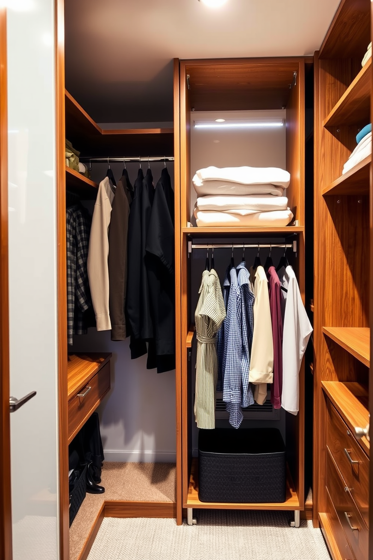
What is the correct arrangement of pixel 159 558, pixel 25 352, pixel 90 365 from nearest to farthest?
pixel 25 352
pixel 159 558
pixel 90 365

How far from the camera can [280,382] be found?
6.62ft

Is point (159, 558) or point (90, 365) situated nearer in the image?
point (159, 558)

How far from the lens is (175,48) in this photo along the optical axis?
1.90 m

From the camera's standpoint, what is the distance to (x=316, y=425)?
6.64 ft

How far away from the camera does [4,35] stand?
1.02 m

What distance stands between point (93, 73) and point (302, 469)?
2.35 meters

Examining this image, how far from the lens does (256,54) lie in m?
1.96

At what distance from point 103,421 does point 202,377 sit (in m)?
1.12

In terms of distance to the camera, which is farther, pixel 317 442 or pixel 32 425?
pixel 317 442

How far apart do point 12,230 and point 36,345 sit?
1.23ft

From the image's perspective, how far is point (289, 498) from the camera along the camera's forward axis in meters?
2.12

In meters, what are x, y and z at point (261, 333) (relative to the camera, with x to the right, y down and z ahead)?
(0.36, 0.26, 1.93)

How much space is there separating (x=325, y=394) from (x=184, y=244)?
1.04 meters

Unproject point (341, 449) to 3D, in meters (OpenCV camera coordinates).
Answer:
(0.68, 0.74, 1.75)

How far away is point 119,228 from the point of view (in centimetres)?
217

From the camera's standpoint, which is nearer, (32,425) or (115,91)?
(32,425)

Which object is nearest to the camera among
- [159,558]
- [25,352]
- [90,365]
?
[25,352]

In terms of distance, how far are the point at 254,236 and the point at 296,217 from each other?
32 centimetres

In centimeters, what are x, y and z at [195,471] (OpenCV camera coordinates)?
(5, 113, 237)

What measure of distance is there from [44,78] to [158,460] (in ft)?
7.78

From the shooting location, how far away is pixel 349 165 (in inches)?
64.7

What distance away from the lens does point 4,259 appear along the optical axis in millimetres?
1033
